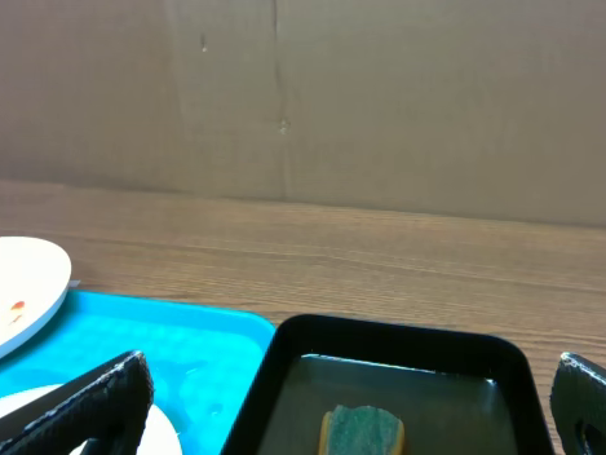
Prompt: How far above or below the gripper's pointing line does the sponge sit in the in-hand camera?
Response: Down 15.2 centimeters

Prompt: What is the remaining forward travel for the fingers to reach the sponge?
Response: About 10.7 centimeters

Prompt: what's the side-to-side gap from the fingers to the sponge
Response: Right 0.8 centimeters

